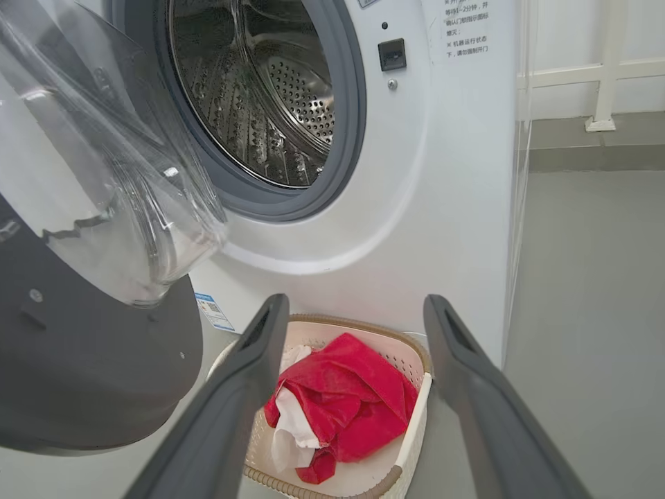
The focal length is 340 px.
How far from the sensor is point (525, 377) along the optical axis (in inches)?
20.21

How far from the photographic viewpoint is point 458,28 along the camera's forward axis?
25.2cm

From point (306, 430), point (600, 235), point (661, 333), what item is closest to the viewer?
point (306, 430)

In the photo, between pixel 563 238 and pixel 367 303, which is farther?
pixel 563 238

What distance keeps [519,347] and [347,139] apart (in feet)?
1.510

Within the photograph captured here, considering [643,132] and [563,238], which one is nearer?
[563,238]

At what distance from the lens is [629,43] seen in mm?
933

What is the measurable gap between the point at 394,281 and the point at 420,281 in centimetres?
3.5

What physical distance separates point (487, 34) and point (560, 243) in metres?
0.659

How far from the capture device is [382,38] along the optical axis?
0.297 m

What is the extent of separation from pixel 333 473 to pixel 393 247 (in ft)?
1.105

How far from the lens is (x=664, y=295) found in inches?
22.23

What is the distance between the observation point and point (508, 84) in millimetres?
259

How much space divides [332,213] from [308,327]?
215 millimetres

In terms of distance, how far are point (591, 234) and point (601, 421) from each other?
46.8 centimetres

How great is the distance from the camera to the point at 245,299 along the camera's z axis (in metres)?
0.633

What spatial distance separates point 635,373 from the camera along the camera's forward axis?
0.470 meters

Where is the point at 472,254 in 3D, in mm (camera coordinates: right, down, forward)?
(148, 5, 357)

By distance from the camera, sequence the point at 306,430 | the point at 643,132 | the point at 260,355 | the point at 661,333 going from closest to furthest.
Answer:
the point at 260,355 → the point at 306,430 → the point at 661,333 → the point at 643,132

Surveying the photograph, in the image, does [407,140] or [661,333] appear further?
[661,333]

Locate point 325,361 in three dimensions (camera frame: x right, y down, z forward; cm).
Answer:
(-1.1, 16.0, 47.7)

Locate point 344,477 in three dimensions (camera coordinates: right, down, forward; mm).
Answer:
(16, 323, 456)

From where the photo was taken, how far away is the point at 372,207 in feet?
1.313
